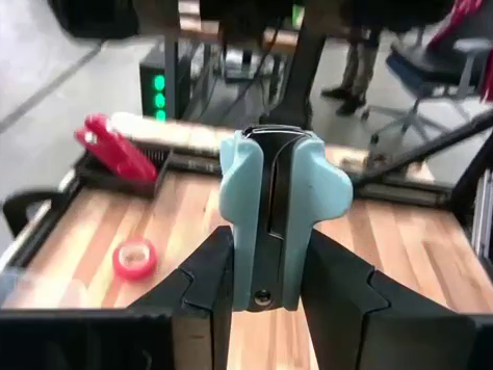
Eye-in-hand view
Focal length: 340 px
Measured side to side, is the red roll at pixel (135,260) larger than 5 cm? Yes
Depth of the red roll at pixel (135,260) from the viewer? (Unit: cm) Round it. Around 50 cm
